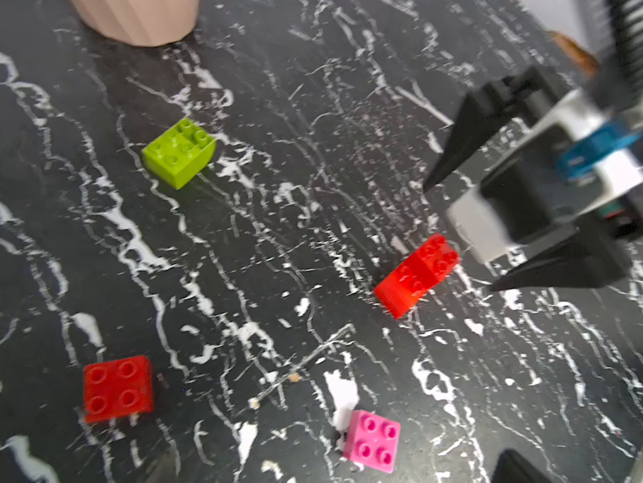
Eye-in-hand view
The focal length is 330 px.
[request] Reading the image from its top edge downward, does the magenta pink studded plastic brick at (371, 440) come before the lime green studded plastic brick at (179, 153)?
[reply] no
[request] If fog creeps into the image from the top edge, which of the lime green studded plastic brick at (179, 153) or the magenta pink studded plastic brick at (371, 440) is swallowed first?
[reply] the lime green studded plastic brick
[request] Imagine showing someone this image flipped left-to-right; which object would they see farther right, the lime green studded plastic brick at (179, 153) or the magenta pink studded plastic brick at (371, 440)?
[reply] the lime green studded plastic brick
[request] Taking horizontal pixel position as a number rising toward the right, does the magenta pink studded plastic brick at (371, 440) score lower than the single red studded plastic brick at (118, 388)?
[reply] no
